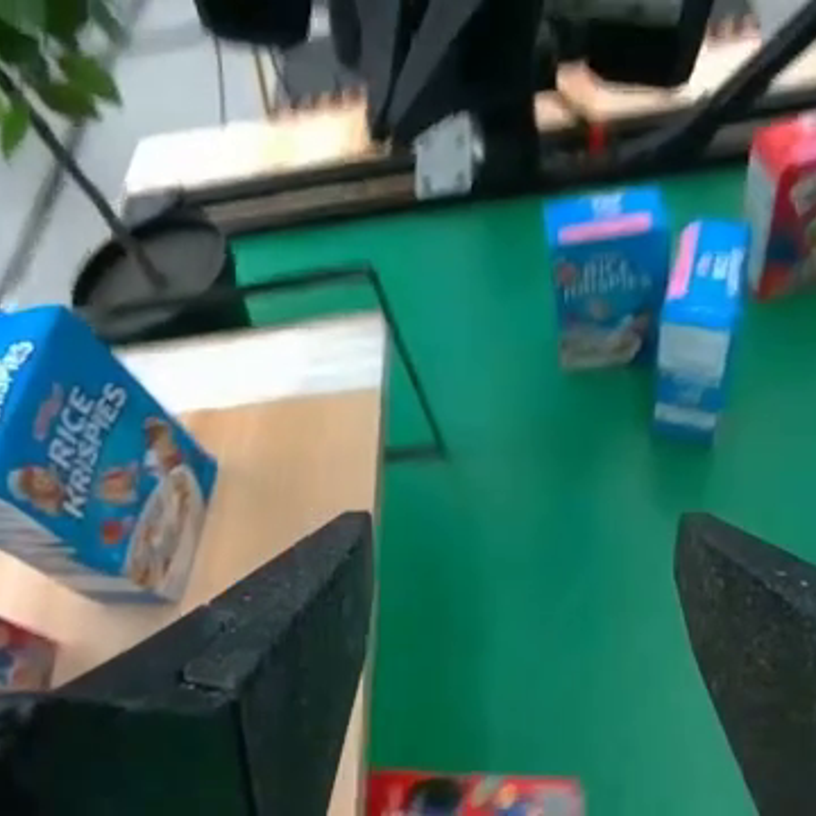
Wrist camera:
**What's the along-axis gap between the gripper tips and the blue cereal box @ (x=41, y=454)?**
5 inches

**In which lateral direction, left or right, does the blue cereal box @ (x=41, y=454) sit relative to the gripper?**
left

